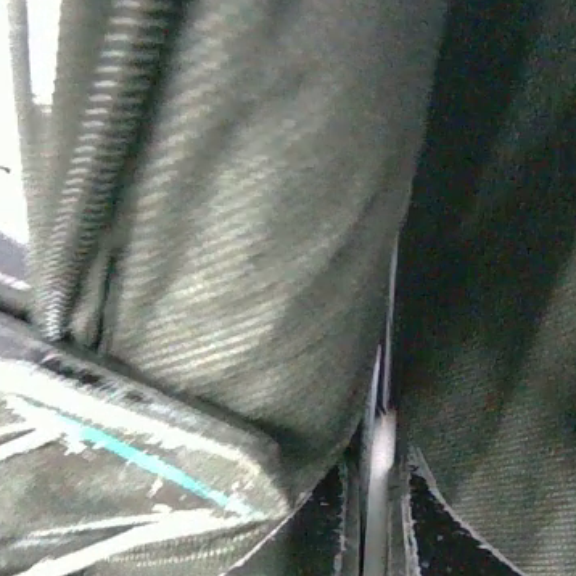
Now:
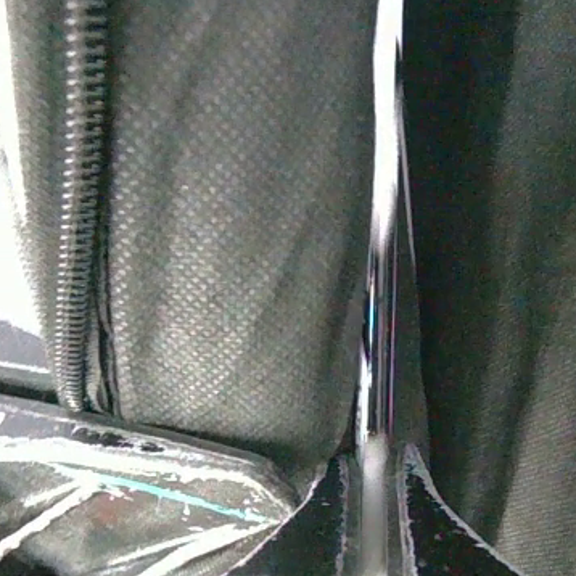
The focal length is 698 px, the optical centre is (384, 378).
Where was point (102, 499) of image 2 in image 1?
moved
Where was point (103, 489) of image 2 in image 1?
moved
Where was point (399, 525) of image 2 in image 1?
on the gripper
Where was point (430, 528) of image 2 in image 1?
on the gripper
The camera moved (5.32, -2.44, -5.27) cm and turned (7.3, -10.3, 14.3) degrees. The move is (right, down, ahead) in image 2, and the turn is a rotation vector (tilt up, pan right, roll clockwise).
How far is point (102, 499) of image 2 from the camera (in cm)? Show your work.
In image 1: it moved, so can't triangulate
Depth ≈ 12.7 cm
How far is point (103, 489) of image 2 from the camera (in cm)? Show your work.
In image 1: it moved, so can't triangulate
Depth ≈ 12.5 cm
